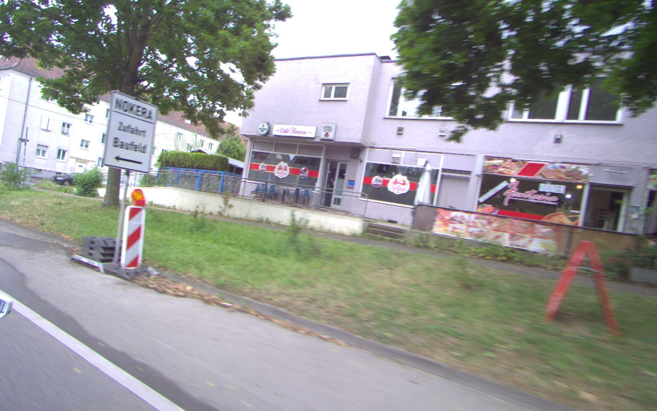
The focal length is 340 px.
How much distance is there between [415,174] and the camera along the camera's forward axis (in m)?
19.9

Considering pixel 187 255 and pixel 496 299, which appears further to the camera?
pixel 187 255

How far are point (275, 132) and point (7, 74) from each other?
115 ft

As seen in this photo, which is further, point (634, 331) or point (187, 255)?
point (187, 255)

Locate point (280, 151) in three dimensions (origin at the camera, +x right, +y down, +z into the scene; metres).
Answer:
(-2.68, -3.25, 18.12)

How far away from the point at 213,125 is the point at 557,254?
13.1m

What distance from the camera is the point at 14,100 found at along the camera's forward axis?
3355cm

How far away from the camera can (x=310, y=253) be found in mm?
6951

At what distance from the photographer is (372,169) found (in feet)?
53.8

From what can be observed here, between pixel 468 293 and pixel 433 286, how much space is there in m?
0.54

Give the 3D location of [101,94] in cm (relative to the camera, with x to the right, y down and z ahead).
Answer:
(-862, -437, 1275)

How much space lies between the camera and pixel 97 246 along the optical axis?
6.02 metres

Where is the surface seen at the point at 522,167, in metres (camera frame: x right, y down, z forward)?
(7.22, -1.69, 12.66)

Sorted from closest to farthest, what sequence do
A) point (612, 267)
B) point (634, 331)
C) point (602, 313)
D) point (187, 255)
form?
point (634, 331) < point (602, 313) < point (187, 255) < point (612, 267)

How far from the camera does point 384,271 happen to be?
624 cm

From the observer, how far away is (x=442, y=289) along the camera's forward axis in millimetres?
5499

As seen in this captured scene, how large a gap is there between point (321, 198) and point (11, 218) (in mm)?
11370

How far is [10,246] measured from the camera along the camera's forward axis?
6898mm

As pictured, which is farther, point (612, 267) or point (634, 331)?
point (612, 267)

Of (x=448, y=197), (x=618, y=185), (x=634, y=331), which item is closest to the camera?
(x=634, y=331)

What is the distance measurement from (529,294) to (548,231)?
4856 mm

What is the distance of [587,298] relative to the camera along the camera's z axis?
17.8 feet

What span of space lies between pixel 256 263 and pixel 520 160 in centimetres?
1082
